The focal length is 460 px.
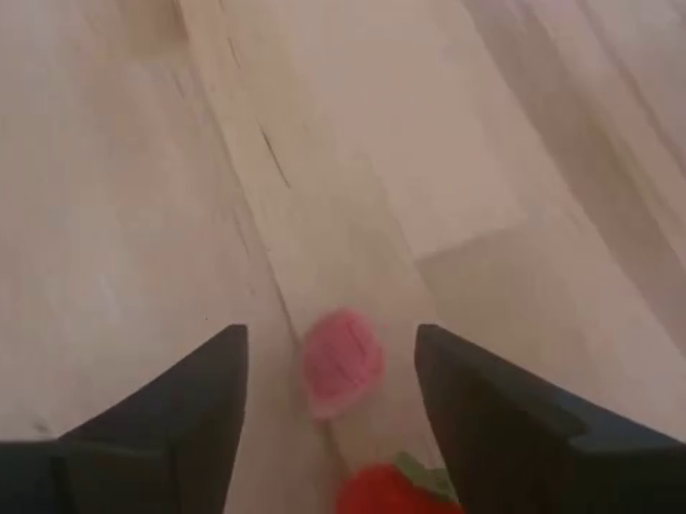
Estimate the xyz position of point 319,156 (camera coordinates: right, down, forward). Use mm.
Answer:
(-9, -36, 166)

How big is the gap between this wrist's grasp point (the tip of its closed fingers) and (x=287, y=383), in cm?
4.3

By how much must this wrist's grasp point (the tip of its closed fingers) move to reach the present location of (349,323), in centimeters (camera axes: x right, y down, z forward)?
(0.3, 0.0, 2.8)

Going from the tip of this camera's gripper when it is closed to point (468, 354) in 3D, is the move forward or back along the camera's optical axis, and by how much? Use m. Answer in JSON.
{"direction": "back", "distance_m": 0.019}

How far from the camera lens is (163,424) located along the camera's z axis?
59 millimetres

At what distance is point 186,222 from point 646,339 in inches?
6.40

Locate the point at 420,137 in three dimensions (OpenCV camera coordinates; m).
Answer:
(0.028, -0.044, 0.175)

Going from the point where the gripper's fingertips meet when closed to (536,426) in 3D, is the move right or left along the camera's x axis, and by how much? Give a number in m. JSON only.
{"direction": "right", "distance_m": 0.027}

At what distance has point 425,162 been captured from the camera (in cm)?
17.3

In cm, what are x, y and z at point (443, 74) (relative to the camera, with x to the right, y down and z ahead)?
(3.8, -7.1, 18.5)

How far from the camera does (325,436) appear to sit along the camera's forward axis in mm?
142

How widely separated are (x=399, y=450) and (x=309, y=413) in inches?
1.18

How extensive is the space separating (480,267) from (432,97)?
6.8 centimetres

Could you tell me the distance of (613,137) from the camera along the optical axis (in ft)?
0.62

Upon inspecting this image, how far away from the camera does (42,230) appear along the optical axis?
14.2cm

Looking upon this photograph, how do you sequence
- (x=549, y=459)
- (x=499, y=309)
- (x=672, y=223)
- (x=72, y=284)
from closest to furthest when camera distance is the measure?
1. (x=549, y=459)
2. (x=72, y=284)
3. (x=499, y=309)
4. (x=672, y=223)

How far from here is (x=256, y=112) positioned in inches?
6.56

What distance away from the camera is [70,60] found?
0.16 metres

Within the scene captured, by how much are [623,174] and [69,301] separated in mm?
203

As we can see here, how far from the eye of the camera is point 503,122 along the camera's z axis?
0.602 feet

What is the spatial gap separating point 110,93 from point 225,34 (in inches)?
1.91

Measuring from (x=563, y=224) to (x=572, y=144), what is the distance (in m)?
0.03

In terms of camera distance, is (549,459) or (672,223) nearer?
(549,459)

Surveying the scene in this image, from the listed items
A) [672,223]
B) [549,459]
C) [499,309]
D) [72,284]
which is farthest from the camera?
[672,223]

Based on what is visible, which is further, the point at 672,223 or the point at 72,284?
the point at 672,223

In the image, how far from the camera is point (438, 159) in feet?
0.57
